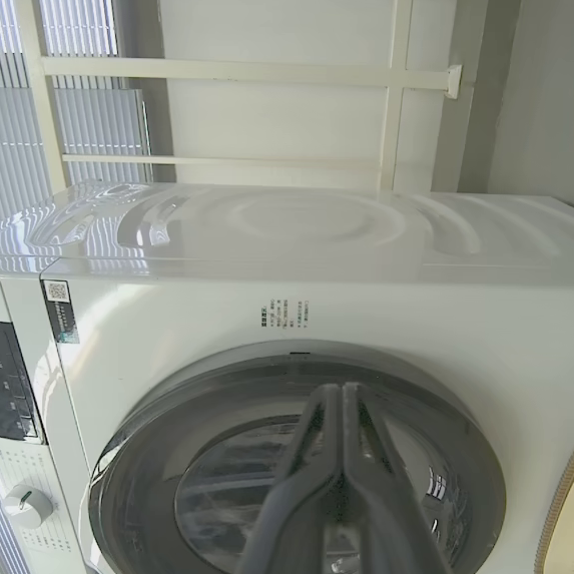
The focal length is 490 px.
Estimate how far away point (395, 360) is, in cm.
45.0
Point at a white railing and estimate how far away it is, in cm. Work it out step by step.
Location: (391, 76)
Endpoints: (27, 76), (460, 72)
Span in pixels = sqrt((460 - 27)**2 + (76 - 72)**2) = 433 px
Physical span ~ 84.3 cm
Depth = focal length * physical span / span in pixels = 490 * 84.3 / 433 = 95.4 cm
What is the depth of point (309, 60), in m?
1.046
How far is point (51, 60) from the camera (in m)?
0.886
